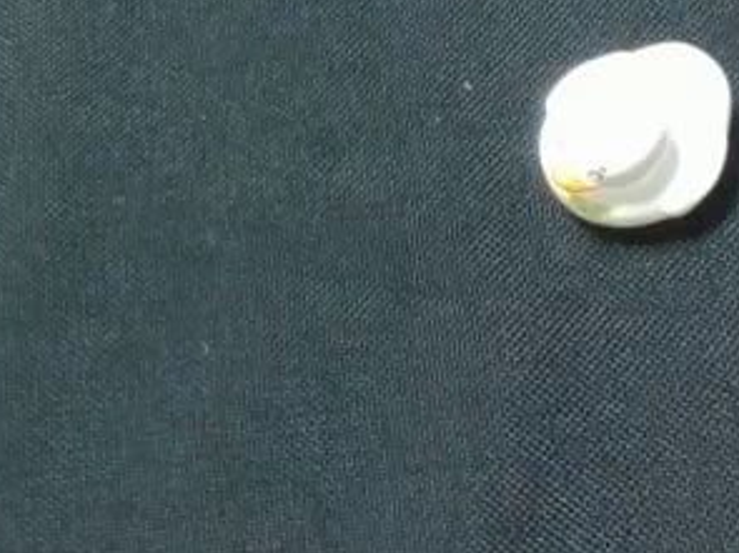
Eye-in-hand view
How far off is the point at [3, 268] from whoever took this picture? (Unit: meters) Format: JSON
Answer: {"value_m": 0.410}
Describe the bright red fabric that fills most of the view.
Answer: The fabric isn't bright red; it's a dark bluish-grey.
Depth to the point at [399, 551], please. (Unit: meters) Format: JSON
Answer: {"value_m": 0.376}
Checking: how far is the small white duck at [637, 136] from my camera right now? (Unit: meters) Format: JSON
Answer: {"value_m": 0.367}
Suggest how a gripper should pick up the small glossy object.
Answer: Grip gently by its sides.
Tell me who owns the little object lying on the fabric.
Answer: I can't tell who owns it from a photo.
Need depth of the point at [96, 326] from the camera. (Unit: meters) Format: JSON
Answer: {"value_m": 0.403}
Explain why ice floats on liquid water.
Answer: Ice floats because water expands as it freezes, making it less dense than the liquid.
